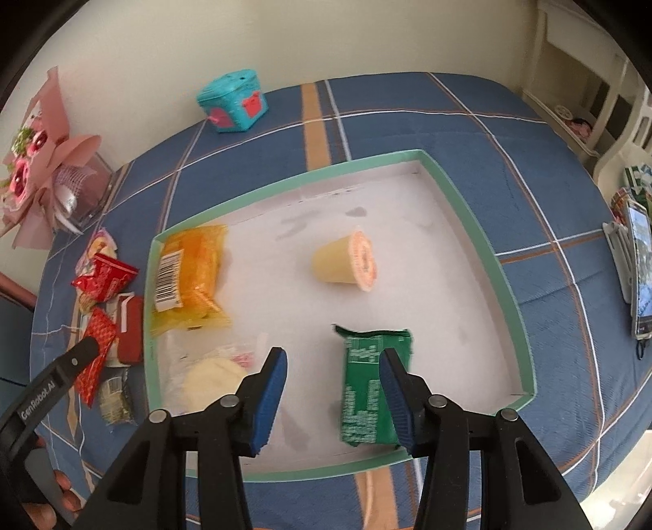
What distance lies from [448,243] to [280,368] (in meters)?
0.165

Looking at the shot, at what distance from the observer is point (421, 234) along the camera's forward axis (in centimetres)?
19.8

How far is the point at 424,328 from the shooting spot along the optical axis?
171 millimetres

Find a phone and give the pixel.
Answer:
[640, 277]

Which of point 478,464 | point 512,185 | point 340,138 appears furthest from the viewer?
point 340,138

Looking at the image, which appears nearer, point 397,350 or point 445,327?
point 397,350

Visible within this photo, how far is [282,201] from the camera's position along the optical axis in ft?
0.736

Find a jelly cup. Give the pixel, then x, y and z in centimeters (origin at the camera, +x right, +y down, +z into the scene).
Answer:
(346, 261), at (1.1, -1.6, 15.9)

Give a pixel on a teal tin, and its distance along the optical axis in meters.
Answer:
(232, 100), 0.252 meters

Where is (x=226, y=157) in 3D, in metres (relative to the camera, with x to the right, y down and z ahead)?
(-0.137, -0.172, 0.279)

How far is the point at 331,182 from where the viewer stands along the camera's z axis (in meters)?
0.218

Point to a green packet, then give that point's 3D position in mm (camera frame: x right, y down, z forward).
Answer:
(367, 387), at (22, 60, 139)

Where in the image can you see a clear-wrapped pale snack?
(208, 375)

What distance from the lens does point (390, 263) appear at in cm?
19.4

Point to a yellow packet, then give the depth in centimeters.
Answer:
[188,269], 17.2 centimeters

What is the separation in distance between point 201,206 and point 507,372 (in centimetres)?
34.0

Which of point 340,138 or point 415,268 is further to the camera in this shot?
point 340,138

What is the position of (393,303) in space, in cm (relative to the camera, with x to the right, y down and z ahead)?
(4.7, 1.2, 18.2)

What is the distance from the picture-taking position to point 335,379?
0.555 ft

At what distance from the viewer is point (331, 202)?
0.224m

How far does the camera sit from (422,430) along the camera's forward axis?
6.4 centimetres

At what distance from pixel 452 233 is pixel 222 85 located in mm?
344

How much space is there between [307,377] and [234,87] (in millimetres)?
356
